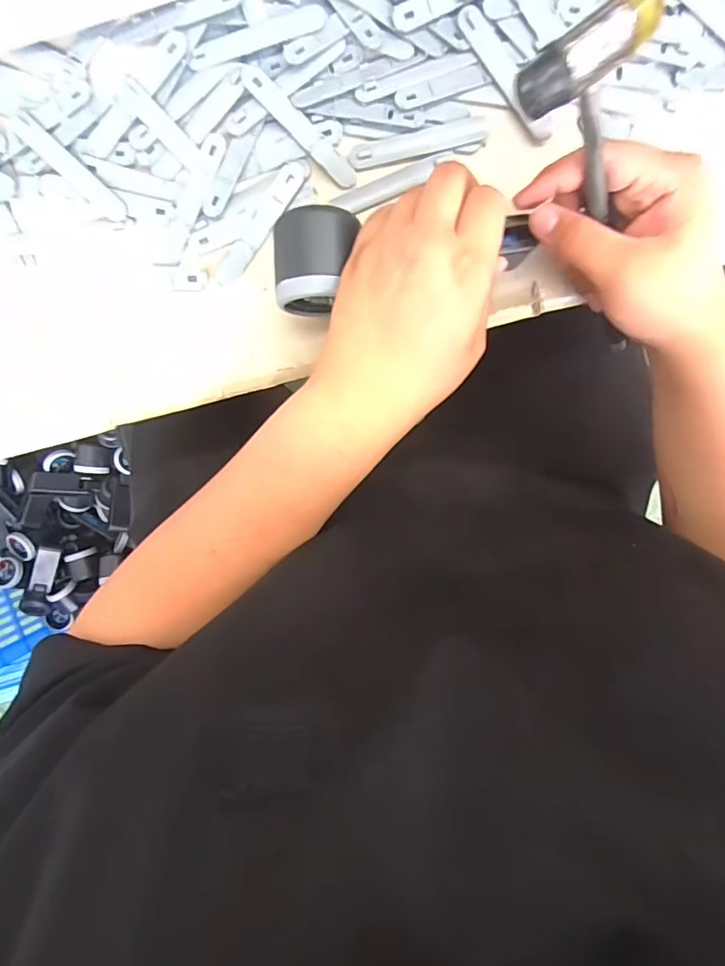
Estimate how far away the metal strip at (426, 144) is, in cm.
32.7
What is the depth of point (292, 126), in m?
0.322
